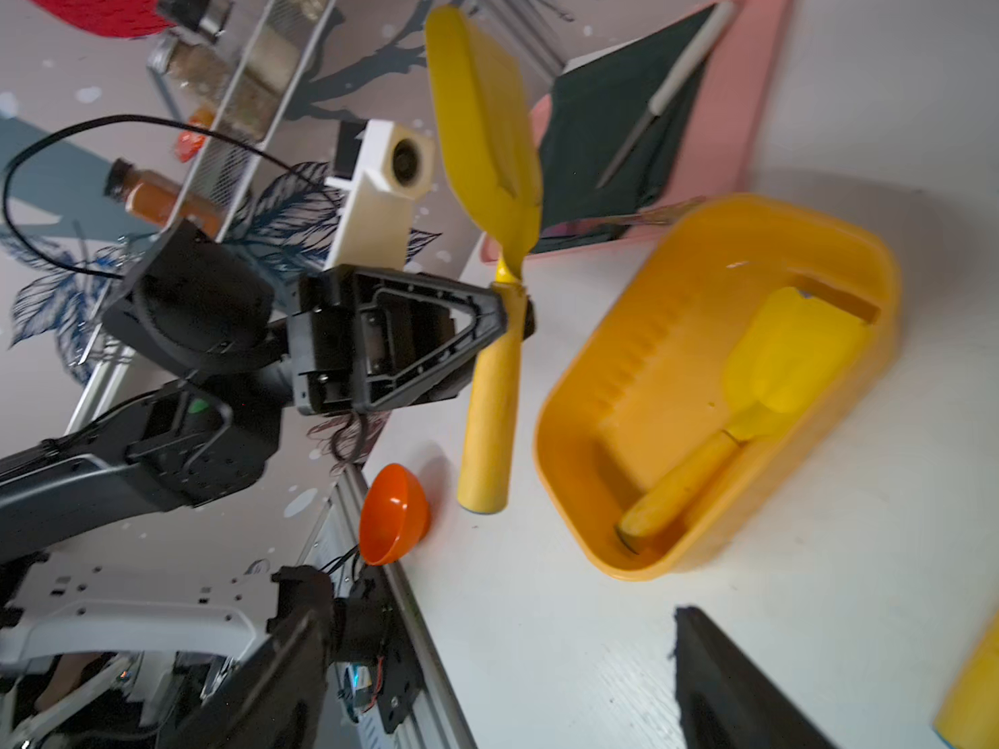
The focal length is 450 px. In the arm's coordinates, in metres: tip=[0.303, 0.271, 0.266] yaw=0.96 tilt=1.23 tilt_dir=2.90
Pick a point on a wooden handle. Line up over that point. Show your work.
Wooden handle: pixel (492, 409)
Where the gripper would land: (833, 682)
Offset right in the image ≈ -0.042 m
Offset up in the image ≈ 0.085 m
Image right, in the arm's axes = (cos(yaw), sin(yaw)) = (cos(0.96), sin(0.96)) = (0.574, 0.819)
Image up, in the arm's axes = (-sin(yaw), cos(yaw)) = (-0.819, 0.574)
Move = offset right × image right + offset up × image up = -0.042 × (0.574, 0.819) + 0.085 × (-0.819, 0.574) = (-0.094, 0.014) m
New position = tip + move = (0.303, 0.271) + (-0.094, 0.014) = (0.209, 0.285) m
Distance to move = √((-0.094)² + 0.014²) = 0.095 m
Lined up already (within 0.02 m)? 0.095 ≥ 0.02, so no
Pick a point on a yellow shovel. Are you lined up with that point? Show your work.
Yellow shovel: pixel (479, 98)
Where the gripper would land: (833, 682)
Offset right in the image ≈ 0.013 m, ignoring height (the point only appears left of the landing spot because of the viewpoint)
Offset up in the image ≈ 0.159 m
Image right, in the arm's axes = (cos(yaw), sin(yaw)) = (cos(0.96), sin(0.96)) = (0.574, 0.819)
Image up, in the arm's axes = (-sin(yaw), cos(yaw)) = (-0.819, 0.574)
Move = offset right × image right + offset up × image up = 0.013 × (0.574, 0.819) + 0.159 × (-0.819, 0.574) = (-0.123, 0.102) m
New position = tip + move = (0.303, 0.271) + (-0.123, 0.102) = (0.180, 0.373) m
Distance to move = √((-0.123)² + 0.102²) = 0.160 m
Lined up (within 0.02 m)? 0.160 ≥ 0.02, so no
